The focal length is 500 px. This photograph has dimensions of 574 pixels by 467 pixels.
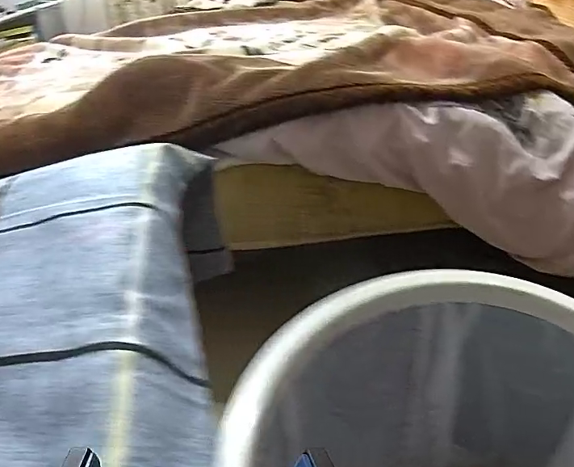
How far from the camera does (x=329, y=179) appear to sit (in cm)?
76.8

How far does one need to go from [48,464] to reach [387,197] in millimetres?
693

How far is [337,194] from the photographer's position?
783 mm

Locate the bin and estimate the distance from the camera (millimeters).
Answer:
(480, 313), 269 millimeters

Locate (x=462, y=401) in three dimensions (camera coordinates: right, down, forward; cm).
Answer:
(11.5, 10.0, 29.1)

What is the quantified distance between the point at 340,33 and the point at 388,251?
0.72m

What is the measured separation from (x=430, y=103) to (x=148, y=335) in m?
0.64

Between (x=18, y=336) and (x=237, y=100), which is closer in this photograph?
(x=18, y=336)

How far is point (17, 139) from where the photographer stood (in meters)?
0.69

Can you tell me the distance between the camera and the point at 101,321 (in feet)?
0.81

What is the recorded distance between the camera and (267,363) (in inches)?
8.46

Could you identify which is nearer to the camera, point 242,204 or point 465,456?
point 465,456

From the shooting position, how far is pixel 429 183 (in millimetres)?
767

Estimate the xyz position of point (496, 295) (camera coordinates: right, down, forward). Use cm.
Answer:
(12.0, 2.9, 26.4)

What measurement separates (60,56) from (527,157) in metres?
1.48

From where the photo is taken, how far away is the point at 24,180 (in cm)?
44.7

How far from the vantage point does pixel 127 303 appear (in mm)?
264

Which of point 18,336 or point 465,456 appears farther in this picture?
point 465,456
